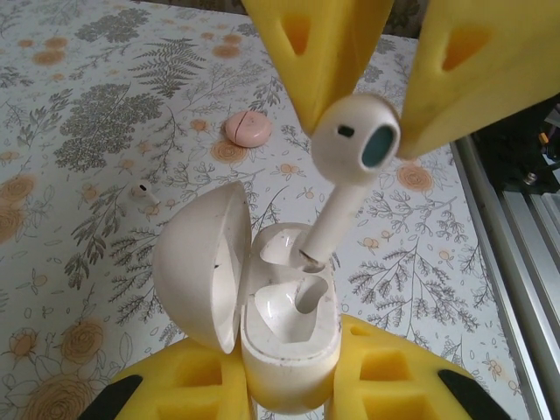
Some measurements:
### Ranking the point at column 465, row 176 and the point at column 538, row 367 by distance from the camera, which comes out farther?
The point at column 465, row 176

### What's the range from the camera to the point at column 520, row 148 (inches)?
15.6 in

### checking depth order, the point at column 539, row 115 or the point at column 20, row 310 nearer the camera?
The point at column 20, row 310

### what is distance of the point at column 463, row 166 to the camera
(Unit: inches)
15.3 in

